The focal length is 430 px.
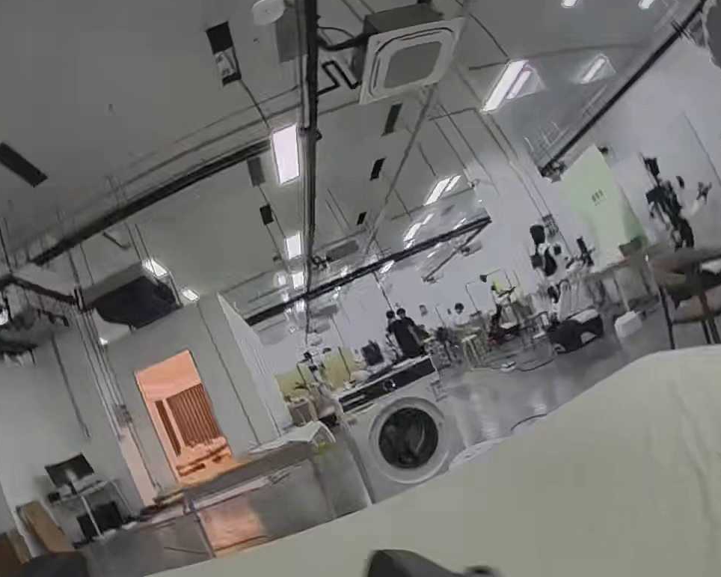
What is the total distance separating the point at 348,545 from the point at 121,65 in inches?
221.08

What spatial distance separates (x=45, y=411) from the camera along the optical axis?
5.12 m

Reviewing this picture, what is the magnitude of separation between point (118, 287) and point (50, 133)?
2.49 meters

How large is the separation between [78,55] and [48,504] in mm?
6014

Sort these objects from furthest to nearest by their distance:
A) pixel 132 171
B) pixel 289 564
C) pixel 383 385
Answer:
pixel 132 171
pixel 383 385
pixel 289 564

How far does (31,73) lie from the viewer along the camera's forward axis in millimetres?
3506

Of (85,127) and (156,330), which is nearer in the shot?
(85,127)

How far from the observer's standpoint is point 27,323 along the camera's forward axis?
15.953 ft

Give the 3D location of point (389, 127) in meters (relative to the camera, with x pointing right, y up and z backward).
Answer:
(0.814, 3.646, -9.482)

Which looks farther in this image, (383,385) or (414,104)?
(414,104)

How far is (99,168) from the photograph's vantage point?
18.632 feet

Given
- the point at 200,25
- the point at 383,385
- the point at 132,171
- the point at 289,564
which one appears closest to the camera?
the point at 289,564

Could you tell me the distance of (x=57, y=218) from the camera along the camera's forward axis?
5939mm

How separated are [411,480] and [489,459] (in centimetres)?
123.9

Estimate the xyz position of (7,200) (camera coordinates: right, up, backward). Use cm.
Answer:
(-515.9, 163.8, -483.6)

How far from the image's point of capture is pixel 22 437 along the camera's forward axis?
4328 mm

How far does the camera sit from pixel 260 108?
6.60 metres

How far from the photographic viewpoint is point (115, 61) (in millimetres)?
4214

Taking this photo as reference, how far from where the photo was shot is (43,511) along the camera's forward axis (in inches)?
152.54

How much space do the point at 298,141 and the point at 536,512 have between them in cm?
455.4

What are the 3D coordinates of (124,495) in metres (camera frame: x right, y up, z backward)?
(-3.660, -3.309, -5.433)

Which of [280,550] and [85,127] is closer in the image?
[280,550]

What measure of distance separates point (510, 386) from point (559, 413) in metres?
3.81
